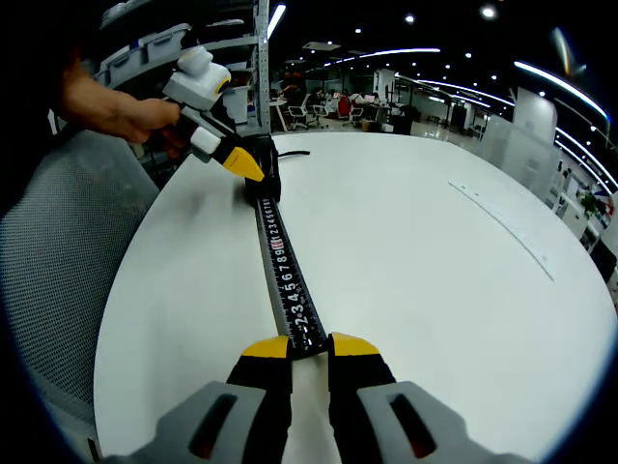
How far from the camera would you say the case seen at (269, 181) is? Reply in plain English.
Around 243 mm.
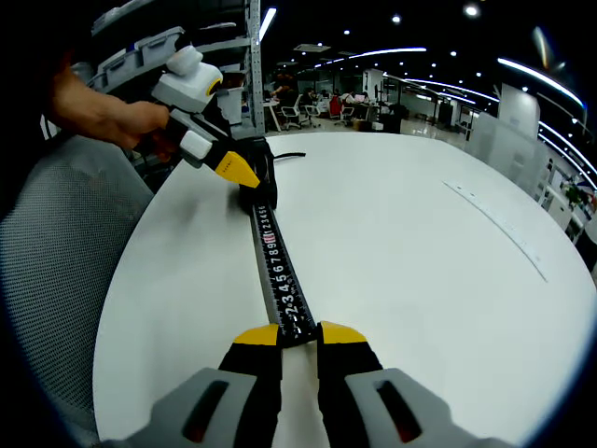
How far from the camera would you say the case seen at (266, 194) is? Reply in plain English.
Around 228 mm.
